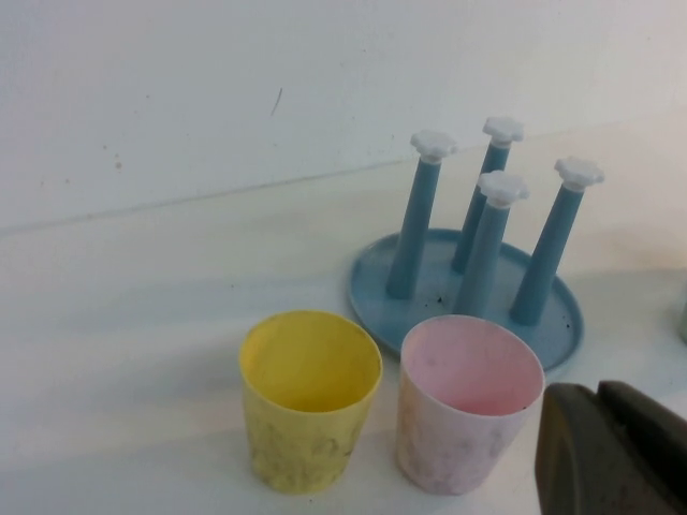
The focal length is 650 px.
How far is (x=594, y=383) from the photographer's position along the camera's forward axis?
1.570ft

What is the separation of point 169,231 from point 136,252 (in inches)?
1.46

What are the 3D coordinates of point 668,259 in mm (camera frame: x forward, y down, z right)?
(625, -7, 314)

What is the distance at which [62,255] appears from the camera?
19.97 inches

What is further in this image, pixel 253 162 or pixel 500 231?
pixel 253 162

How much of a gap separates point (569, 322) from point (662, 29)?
0.474 m

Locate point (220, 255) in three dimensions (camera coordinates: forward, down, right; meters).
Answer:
(0.528, -0.009, -0.097)

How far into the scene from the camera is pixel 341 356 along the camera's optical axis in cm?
37.4

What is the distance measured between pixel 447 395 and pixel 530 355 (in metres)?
0.061

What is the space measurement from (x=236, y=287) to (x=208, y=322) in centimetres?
4.5

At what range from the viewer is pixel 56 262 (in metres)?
0.501

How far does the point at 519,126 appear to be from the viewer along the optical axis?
1.640 feet

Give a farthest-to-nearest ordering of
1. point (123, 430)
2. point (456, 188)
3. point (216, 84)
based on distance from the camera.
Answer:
point (456, 188), point (216, 84), point (123, 430)

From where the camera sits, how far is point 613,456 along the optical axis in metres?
0.085

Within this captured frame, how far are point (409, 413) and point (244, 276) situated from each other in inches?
8.36

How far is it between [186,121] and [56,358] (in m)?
0.220

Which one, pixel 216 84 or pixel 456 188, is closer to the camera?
pixel 216 84

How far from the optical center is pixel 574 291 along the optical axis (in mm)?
567

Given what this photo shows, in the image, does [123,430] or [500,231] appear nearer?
[123,430]

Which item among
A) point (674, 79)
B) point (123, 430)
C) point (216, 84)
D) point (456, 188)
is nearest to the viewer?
point (123, 430)

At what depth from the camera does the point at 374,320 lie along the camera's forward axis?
0.495 meters

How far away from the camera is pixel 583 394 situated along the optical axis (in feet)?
0.341

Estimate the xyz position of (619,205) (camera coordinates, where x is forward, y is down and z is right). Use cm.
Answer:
(69.9, -6.5, 30.0)
